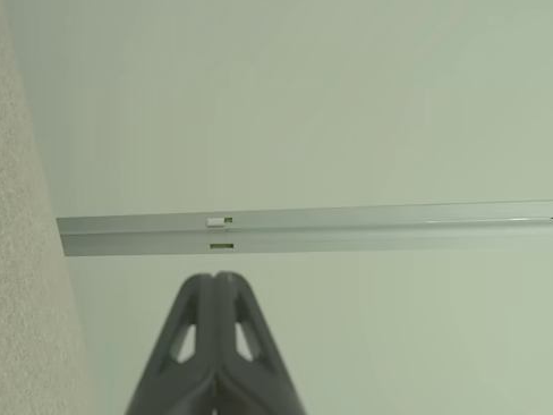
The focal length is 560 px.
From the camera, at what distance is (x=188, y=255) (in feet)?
2.588

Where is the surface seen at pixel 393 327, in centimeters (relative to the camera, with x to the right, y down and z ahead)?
(18.4, 18.5, 86.8)

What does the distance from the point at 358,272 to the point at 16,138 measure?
56.7cm

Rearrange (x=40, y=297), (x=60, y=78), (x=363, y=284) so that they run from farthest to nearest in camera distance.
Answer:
(x=363, y=284) → (x=60, y=78) → (x=40, y=297)

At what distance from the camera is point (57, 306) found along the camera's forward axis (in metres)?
0.396

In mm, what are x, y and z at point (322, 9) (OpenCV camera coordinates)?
(51, -219, 639)

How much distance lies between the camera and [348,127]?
0.704m

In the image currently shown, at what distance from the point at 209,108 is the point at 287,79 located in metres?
0.100

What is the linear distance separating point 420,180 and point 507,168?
104 millimetres

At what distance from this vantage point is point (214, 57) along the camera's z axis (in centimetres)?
65.9

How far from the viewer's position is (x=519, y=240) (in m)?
0.800

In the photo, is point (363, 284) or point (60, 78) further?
point (363, 284)

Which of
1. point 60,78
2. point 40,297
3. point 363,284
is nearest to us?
point 40,297

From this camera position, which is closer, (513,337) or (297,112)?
(297,112)

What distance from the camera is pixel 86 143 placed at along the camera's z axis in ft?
2.294

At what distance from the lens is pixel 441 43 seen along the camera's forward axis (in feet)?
2.167

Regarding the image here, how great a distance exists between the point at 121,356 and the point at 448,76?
63.2 cm

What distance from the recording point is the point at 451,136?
0.713 meters

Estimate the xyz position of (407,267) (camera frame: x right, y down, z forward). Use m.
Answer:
(0.189, 0.085, 0.813)

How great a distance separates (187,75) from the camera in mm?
667

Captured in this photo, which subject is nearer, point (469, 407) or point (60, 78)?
point (60, 78)

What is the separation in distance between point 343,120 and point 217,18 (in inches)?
7.65

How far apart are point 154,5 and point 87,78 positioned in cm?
12.0
